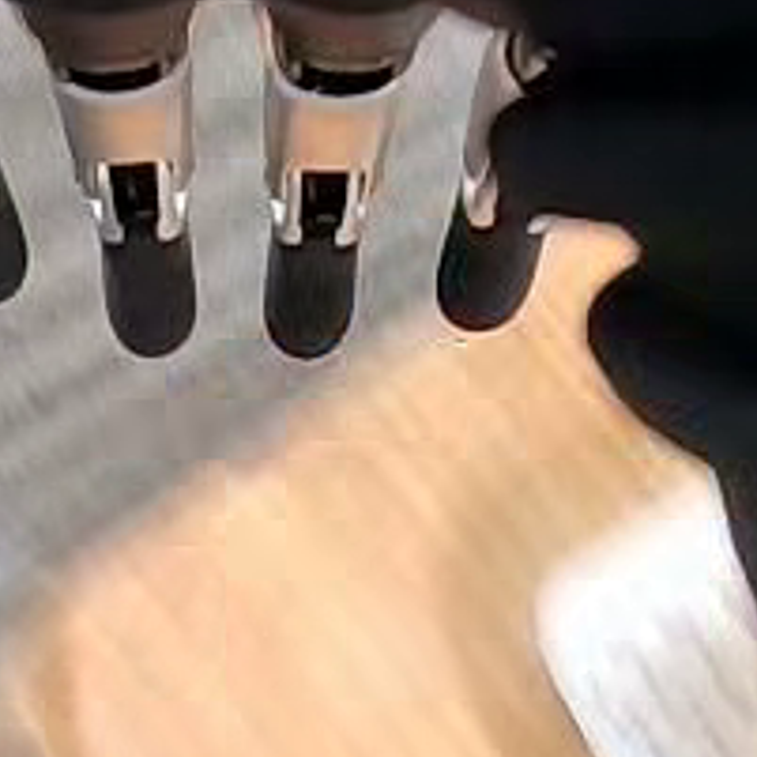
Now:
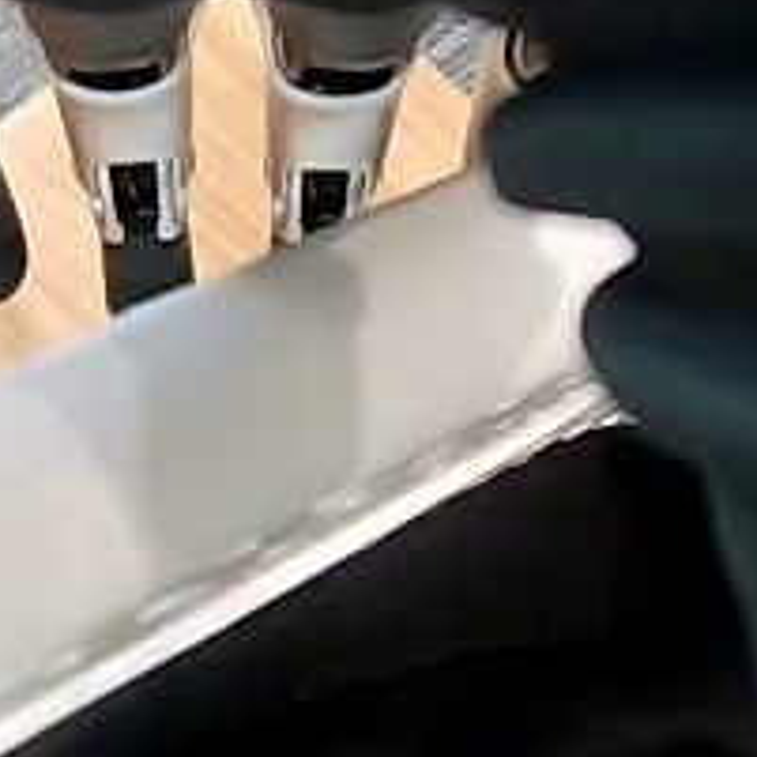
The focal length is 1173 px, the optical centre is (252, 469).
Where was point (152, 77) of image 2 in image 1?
on the gripper
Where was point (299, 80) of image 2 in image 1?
on the gripper
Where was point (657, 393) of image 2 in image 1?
on the gripper
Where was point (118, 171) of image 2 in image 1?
on the gripper
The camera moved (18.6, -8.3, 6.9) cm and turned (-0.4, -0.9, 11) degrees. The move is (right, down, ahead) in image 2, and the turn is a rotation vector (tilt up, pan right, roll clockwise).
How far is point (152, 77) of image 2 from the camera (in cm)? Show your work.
Same point in image 1: it moves with the camera, so can't triangulate
Estimated depth: about 13.8 cm
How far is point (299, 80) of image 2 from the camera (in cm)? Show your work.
Same point in image 1: it moves with the camera, so can't triangulate
Estimated depth: about 12.1 cm
